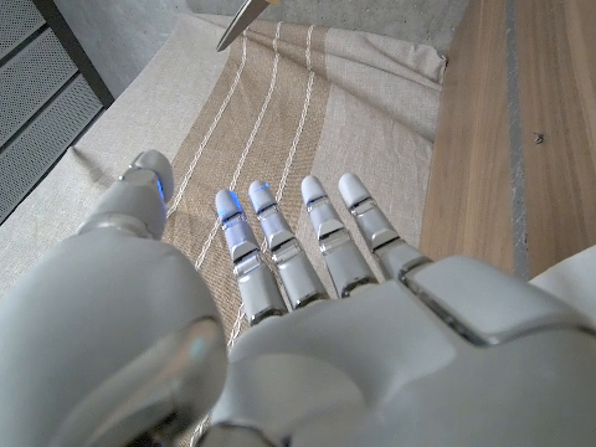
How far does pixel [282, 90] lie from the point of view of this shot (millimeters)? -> Pixel [282, 90] sits about 757 mm away.
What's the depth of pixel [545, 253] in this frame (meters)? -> Roughly 0.234 m from the viewpoint.
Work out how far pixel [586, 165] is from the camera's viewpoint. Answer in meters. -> 0.223 m or so.
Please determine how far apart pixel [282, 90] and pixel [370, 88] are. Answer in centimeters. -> Somewhere around 24.4 cm.
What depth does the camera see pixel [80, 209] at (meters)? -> 0.555 m from the camera.
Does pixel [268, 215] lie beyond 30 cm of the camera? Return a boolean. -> false
